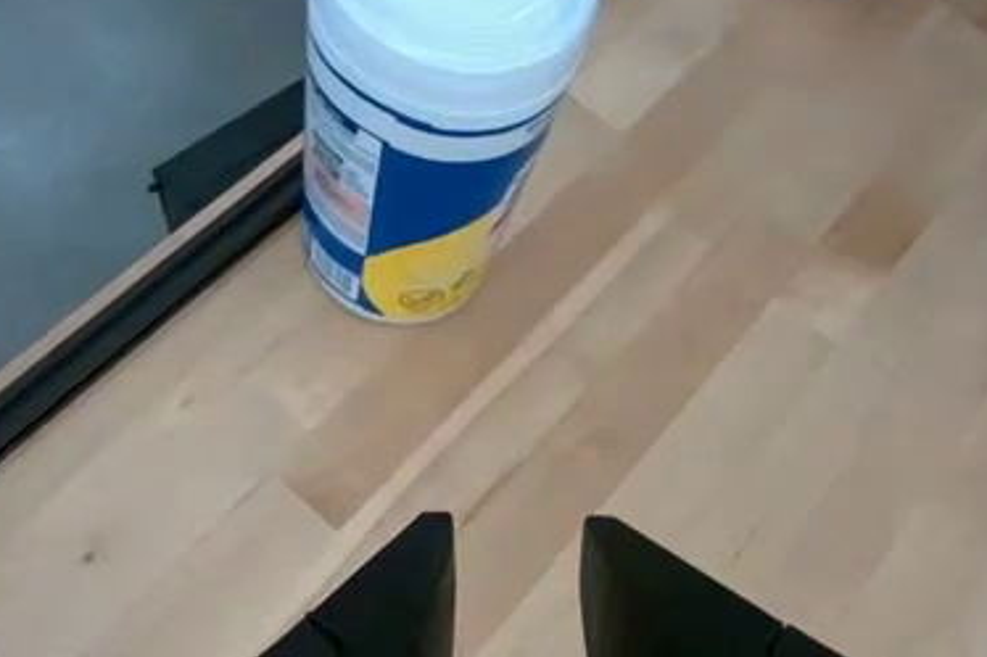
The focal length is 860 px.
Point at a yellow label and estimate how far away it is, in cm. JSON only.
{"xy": [423, 275], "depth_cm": 42.5}
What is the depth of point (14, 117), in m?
1.460
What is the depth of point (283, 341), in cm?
47.0
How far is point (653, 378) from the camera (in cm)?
49.9
